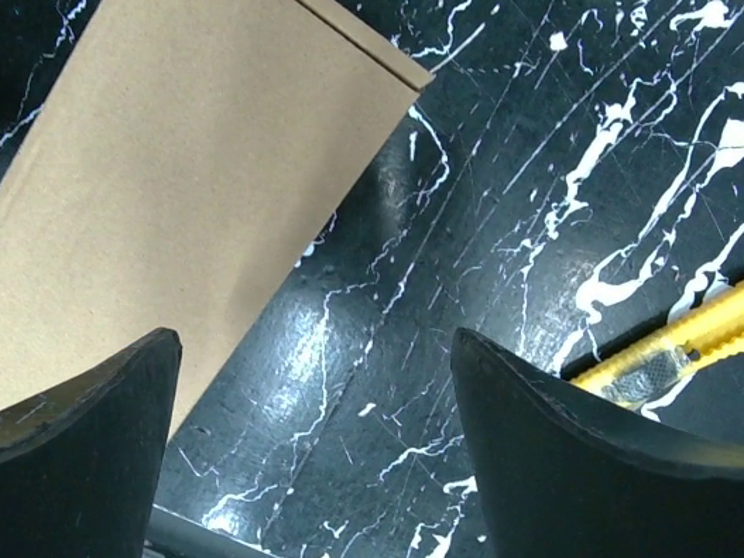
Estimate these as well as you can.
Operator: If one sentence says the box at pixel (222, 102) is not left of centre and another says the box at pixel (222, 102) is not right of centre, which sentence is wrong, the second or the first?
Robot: the first
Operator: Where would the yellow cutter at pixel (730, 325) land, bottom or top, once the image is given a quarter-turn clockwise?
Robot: bottom
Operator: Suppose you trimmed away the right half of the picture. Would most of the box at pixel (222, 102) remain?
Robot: yes
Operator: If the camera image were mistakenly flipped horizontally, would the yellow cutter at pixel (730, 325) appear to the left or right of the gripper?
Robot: left
